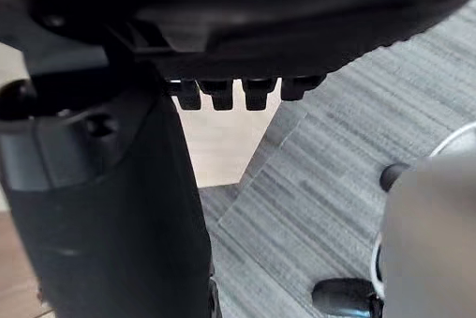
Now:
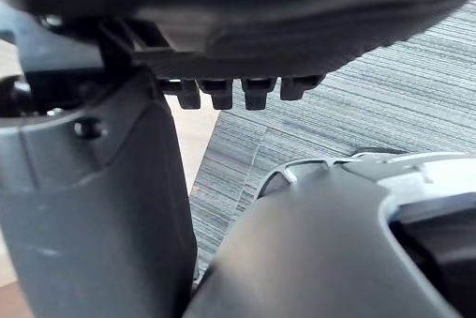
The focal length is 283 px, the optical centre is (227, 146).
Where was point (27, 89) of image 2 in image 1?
on the gripper
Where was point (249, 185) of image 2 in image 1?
[271, 166]
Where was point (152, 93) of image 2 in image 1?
on the gripper
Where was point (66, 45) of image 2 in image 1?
moved
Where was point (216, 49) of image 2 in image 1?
on the gripper
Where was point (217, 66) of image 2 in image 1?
on the gripper
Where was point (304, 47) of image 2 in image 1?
on the gripper
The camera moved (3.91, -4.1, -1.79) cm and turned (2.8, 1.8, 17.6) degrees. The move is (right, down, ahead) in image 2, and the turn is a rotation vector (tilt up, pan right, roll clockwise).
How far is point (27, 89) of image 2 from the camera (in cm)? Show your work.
Same point in image 1: it moves with the camera, so can't triangulate
Estimated depth ≈ 5.7 cm
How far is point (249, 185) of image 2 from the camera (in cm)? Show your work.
Same point in image 1: (271, 166)
Lens distortion: small
Corrected for the turn = (271, 166) rotated by (-2.8, -1.8, -17.6) degrees = (268, 167)
Parallax in x = 268 − 249 = 19 px
Pixels from centre = 268 − 227 = 41 px
Depth = (focal length × move right − pixels from centre × move ahead) / parallax = (283 × 3.91 − 41 × (-1.79)) / 19 = (1106.53 − (-73.39)) / 19 = 1179.92 / 19 = 62.1 cm
